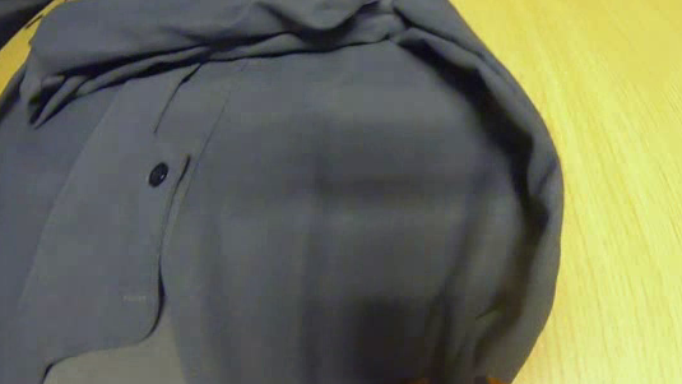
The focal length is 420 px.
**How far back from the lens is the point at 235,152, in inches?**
8.4

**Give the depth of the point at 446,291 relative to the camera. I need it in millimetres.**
152

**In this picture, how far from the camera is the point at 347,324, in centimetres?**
15.0

